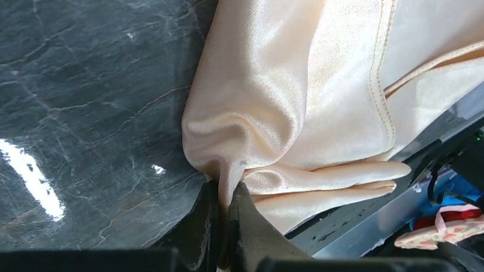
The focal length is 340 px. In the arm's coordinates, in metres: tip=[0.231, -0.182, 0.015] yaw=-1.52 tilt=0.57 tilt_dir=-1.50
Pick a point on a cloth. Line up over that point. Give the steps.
Cloth: pixel (343, 43)
Going straight down, the gripper lands at: (214, 173)
Gap right in the picture ≈ 0.063 m
Gap up in the picture ≈ 0.048 m
Picture right, in the arm's axes = (cos(yaw), sin(yaw)) = (cos(-1.52), sin(-1.52)) = (0.051, -0.999)
Picture up, in the arm's axes = (-sin(yaw), cos(yaw)) = (0.999, 0.051)
Move = gap right · picture right + gap up · picture up = 0.063 · (0.051, -0.999) + 0.048 · (0.999, 0.051) = (0.051, -0.060) m
New position = tip + move = (0.231, -0.182) + (0.051, -0.060) = (0.282, -0.242) m
Distance to move = √(0.051² + (-0.060)²) = 0.079 m
Lined up already (within 0.02 m)? 0.079 ≥ 0.02, so no
